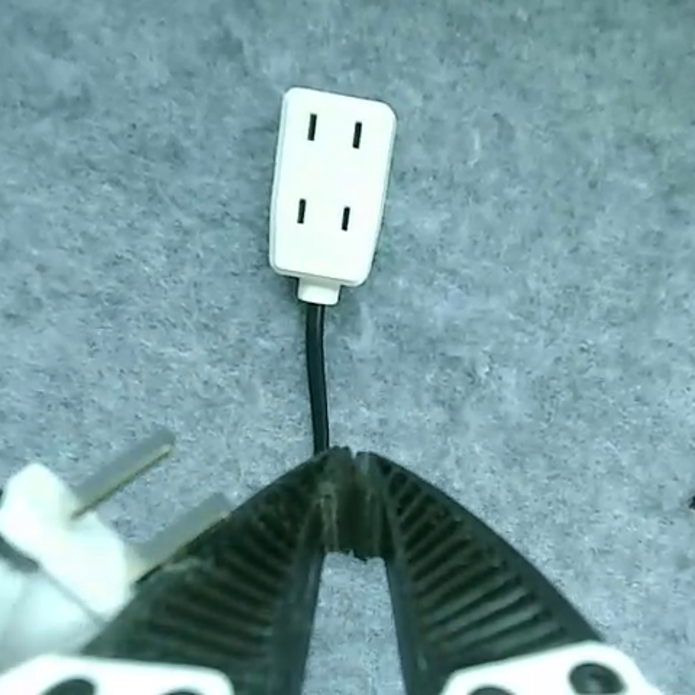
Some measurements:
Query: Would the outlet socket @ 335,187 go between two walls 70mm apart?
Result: Yes.
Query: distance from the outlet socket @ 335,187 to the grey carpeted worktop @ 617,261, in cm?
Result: Approx. 8.8cm.
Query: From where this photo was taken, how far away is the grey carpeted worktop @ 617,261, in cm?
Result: Approx. 19.8cm.
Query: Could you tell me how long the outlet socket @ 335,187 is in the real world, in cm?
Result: Approx. 5.8cm.
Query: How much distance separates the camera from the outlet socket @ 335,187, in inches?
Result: Approx. 6.9in.
